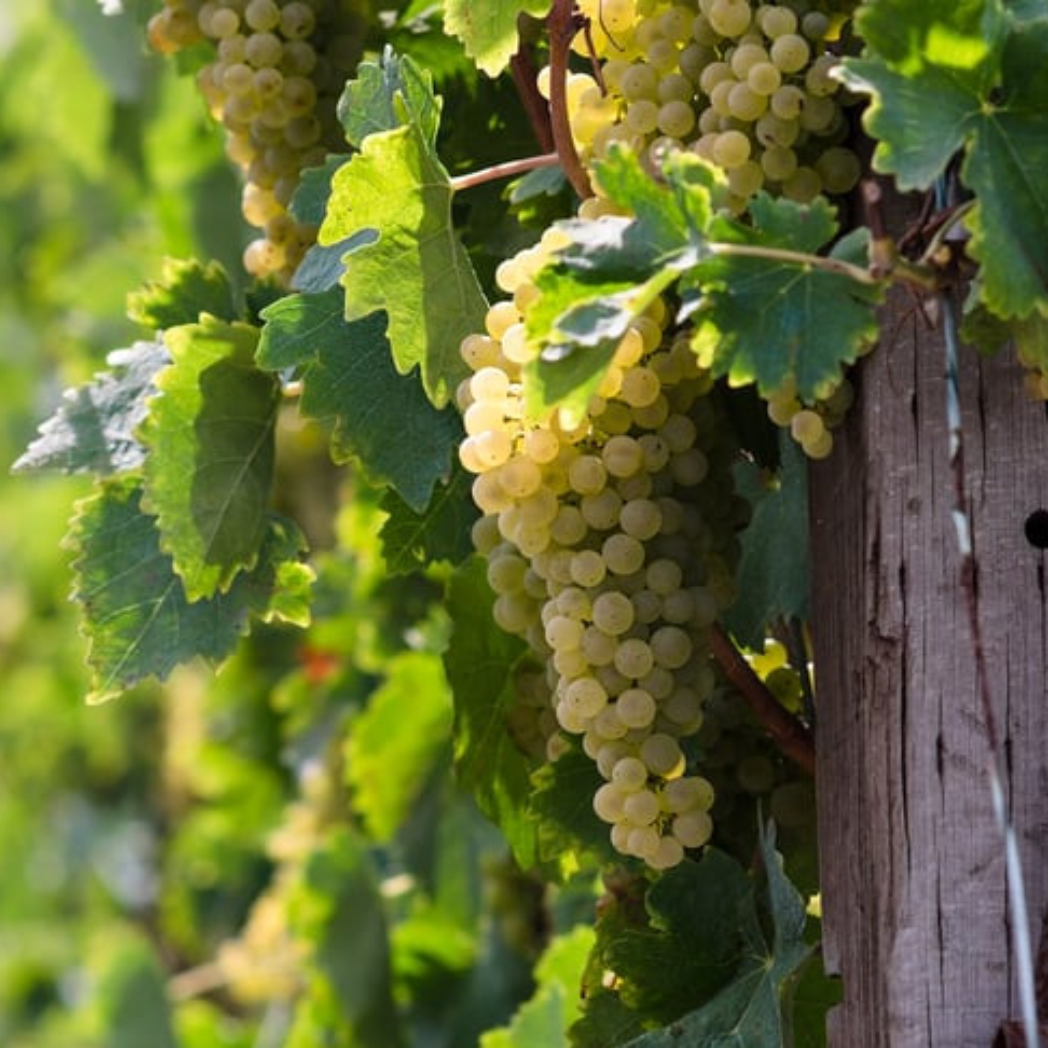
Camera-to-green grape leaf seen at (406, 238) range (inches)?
It's roughly 41.5 in from the lens.
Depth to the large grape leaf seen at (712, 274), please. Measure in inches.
It's roughly 37.3 in from the lens.
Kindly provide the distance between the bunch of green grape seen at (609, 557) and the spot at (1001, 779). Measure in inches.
It's about 5.5 in.
